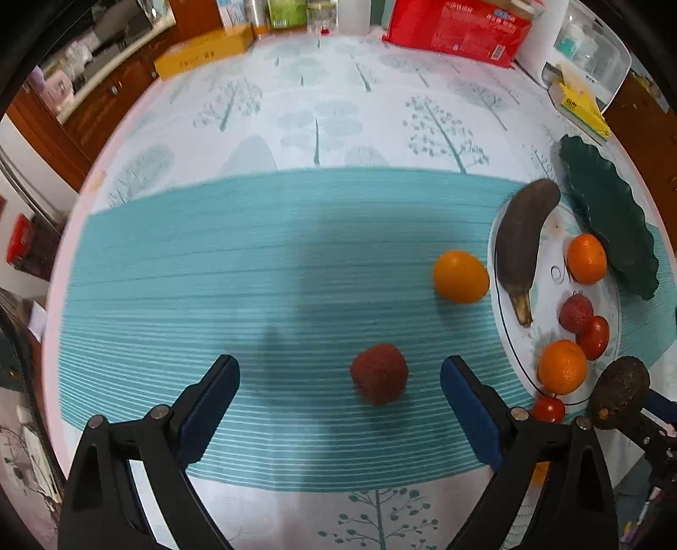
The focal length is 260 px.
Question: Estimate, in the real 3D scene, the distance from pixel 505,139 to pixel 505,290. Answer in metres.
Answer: That's roughly 0.194 m.

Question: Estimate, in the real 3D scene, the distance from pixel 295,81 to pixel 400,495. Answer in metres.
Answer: That's roughly 0.413 m.

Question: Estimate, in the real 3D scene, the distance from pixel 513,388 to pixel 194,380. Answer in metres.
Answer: That's roughly 0.213 m.

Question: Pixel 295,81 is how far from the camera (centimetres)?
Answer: Close to 24.4 cm.

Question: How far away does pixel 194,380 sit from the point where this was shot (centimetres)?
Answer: Looks like 14.3 cm.

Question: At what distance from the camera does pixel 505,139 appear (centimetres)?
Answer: Maybe 21.5 cm.

